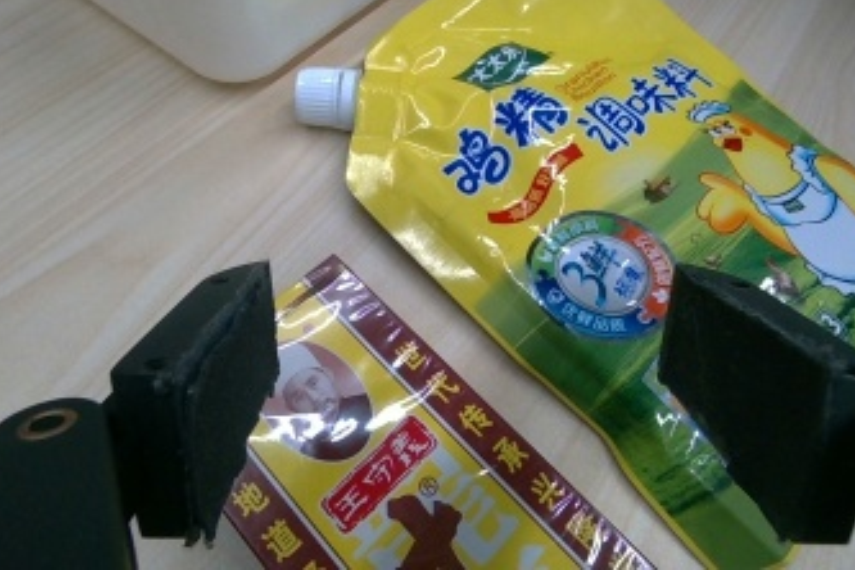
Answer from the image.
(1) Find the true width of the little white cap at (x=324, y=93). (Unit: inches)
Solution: 0.8 in
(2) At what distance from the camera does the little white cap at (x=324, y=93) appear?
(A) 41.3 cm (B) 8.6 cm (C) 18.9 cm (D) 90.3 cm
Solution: C
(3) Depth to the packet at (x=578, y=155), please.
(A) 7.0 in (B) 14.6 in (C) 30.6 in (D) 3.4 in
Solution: A
